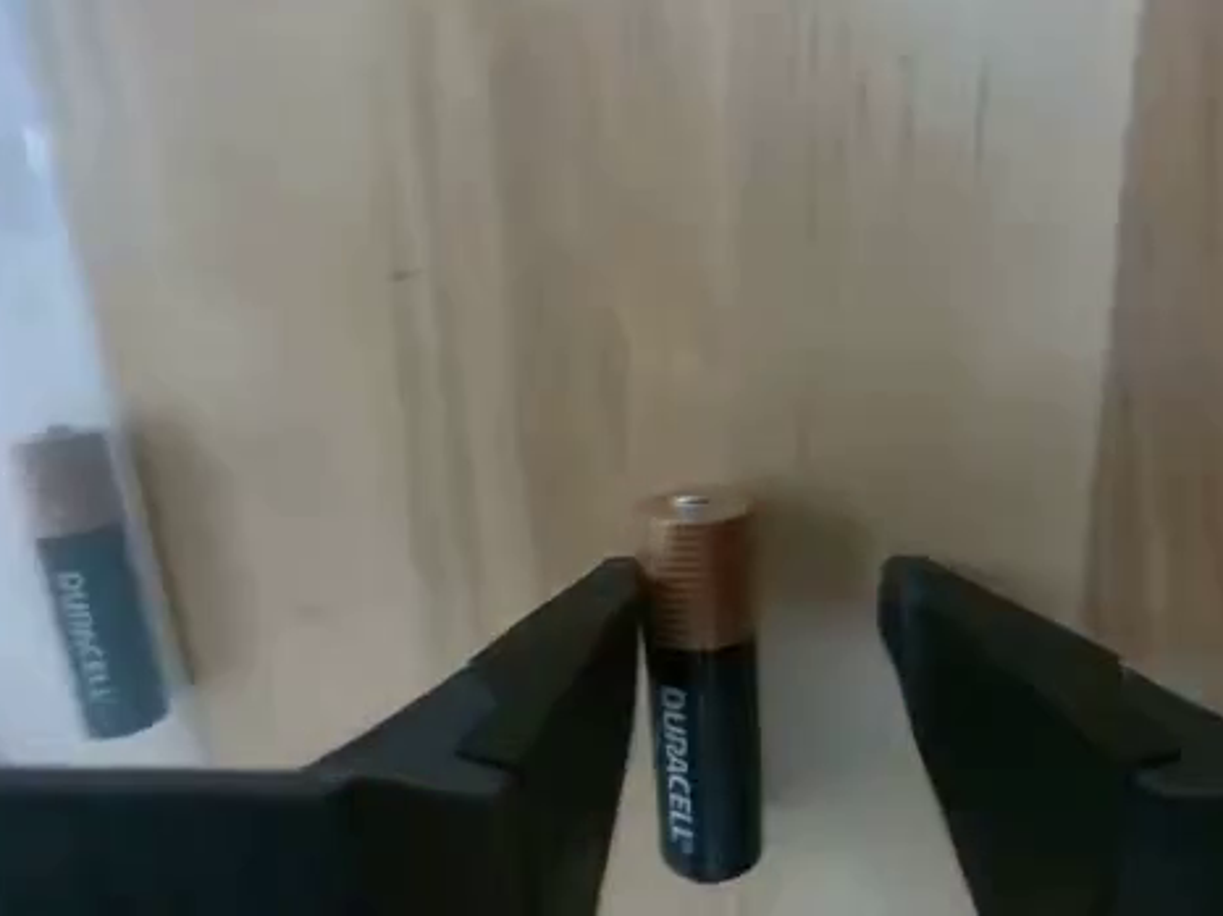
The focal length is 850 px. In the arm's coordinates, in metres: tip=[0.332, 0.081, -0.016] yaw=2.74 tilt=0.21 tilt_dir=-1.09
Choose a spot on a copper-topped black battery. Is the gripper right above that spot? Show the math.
Copper-topped black battery: pixel (699, 686)
Going straight down, the gripper lands at: (782, 598)
Error right in the picture ≈ -0.007 m
Error up in the picture ≈ -0.003 m
Picture right, in the arm's axes = (cos(yaw), sin(yaw)) = (cos(2.74), sin(2.74)) = (-0.920, 0.391)
Picture up, in the arm's axes = (-sin(yaw), cos(yaw)) = (-0.391, -0.920)
Move = error right * picture right + error up * picture up = -0.007 * (-0.920, 0.391) + (-0.003) * (-0.391, -0.920) = (0.008, 0.000) m
Target = tip + move = (0.332, 0.081) + (0.008, 0.000) = (0.340, 0.081) m
Distance to move = sqrt(0.008^2 + 0.000^2) = 0.008 m
Lined up (within 0.02 m)? 0.008 < 0.02, so yes
